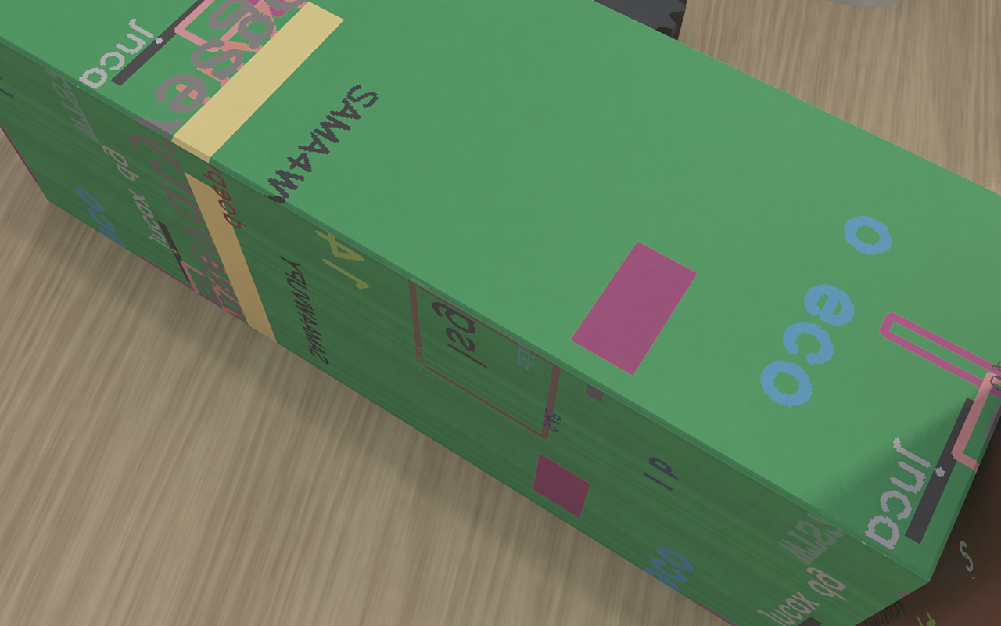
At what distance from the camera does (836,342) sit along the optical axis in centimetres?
16.4

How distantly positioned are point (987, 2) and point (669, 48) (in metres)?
0.163

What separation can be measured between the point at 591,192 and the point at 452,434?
6.9 centimetres

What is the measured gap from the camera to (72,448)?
0.228m

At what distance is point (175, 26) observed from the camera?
0.192 meters

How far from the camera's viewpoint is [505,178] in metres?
0.177

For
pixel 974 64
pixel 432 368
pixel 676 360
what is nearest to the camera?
pixel 676 360

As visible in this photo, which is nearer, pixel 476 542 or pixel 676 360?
pixel 676 360

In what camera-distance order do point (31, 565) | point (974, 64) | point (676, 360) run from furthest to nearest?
point (974, 64), point (31, 565), point (676, 360)

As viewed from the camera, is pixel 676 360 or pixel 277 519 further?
pixel 277 519

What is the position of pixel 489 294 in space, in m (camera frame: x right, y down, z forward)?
(-0.002, -0.003, 0.166)

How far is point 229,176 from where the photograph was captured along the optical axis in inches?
6.98

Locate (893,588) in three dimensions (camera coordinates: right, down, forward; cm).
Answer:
(6.0, 4.2, 15.5)

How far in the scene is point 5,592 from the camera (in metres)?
0.213

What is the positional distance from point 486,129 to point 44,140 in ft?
0.344

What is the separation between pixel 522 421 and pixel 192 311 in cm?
9.9

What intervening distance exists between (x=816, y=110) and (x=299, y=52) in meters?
0.097

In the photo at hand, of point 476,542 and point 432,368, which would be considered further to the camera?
point 476,542

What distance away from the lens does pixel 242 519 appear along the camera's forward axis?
221mm

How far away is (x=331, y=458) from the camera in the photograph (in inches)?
8.99

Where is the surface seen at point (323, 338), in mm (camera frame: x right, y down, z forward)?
(-38, 6, 218)

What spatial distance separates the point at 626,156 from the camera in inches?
7.09
